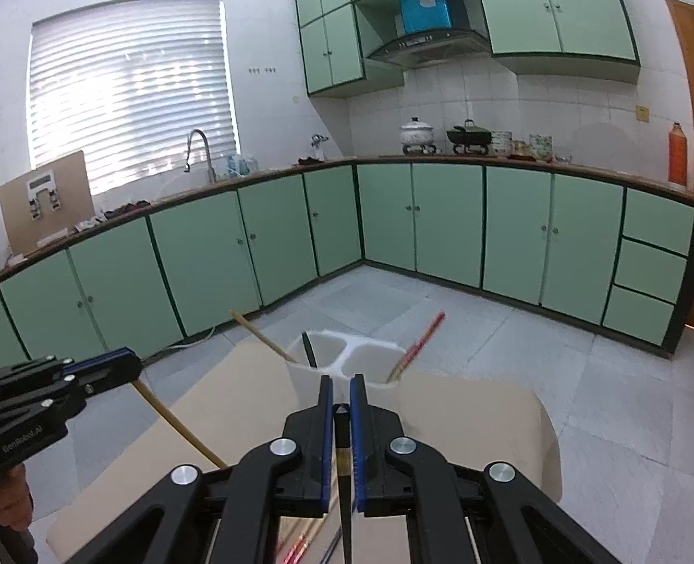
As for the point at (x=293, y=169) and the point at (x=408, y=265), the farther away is the point at (x=408, y=265).
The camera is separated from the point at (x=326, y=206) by 6.7 feet.
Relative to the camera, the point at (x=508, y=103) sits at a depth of 5.4 feet.
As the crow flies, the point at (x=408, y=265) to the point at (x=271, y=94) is 5.4 feet.
